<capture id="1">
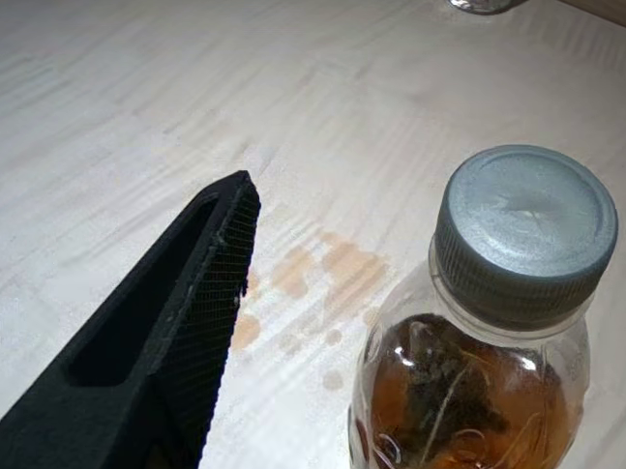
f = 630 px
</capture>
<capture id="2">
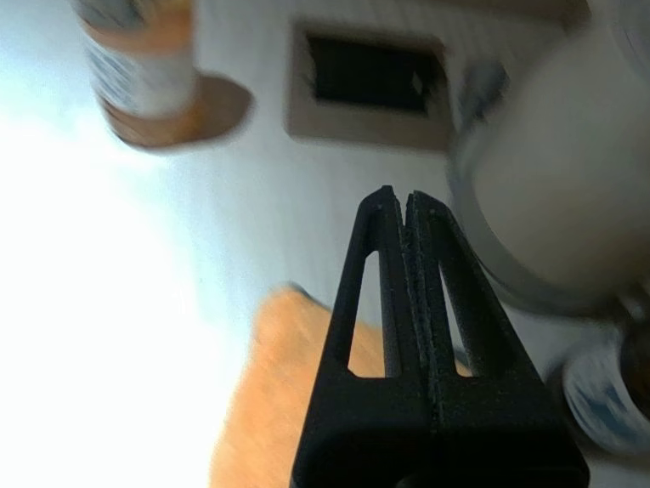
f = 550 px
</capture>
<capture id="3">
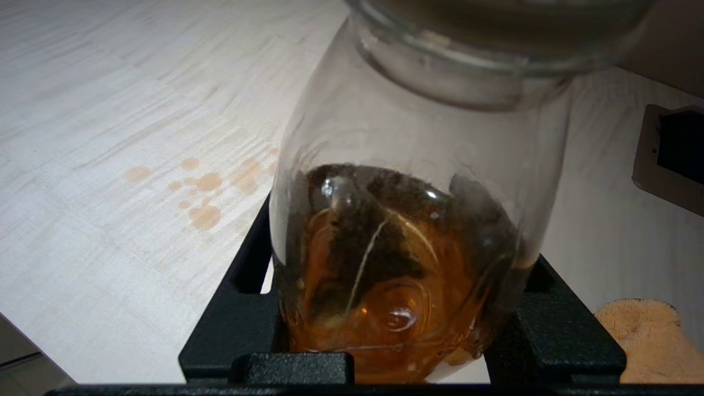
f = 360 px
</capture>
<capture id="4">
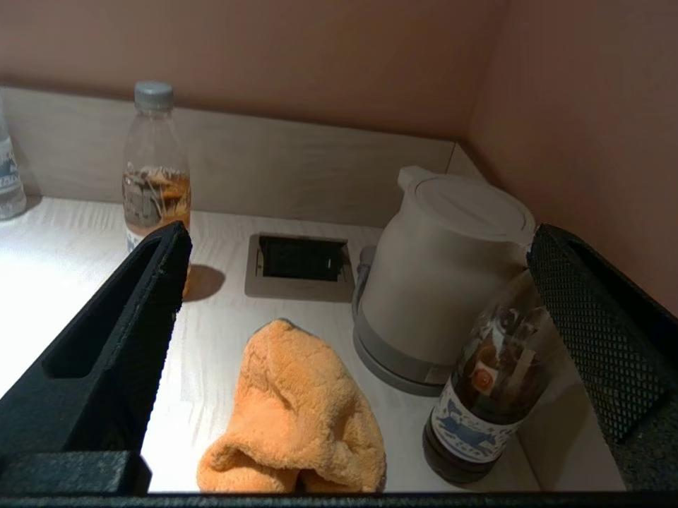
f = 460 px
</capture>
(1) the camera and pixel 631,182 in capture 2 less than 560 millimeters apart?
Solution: yes
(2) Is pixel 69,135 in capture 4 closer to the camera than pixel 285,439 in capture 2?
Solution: no
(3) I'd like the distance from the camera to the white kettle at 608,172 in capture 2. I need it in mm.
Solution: around 263 millimeters
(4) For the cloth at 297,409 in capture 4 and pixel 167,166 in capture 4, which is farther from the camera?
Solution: pixel 167,166 in capture 4
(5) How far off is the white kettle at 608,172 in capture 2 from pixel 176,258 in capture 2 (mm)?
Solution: around 264 millimeters
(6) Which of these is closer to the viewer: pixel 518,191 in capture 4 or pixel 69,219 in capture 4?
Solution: pixel 518,191 in capture 4
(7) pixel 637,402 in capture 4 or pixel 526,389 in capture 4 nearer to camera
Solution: pixel 637,402 in capture 4
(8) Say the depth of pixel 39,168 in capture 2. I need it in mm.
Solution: around 386 millimeters
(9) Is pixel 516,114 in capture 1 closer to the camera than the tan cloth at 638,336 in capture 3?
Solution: no
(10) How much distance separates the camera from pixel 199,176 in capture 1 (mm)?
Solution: around 426 millimeters
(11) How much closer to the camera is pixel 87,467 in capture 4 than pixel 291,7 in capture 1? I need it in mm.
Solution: 488 millimeters
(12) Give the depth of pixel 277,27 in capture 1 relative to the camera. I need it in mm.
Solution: around 525 millimeters
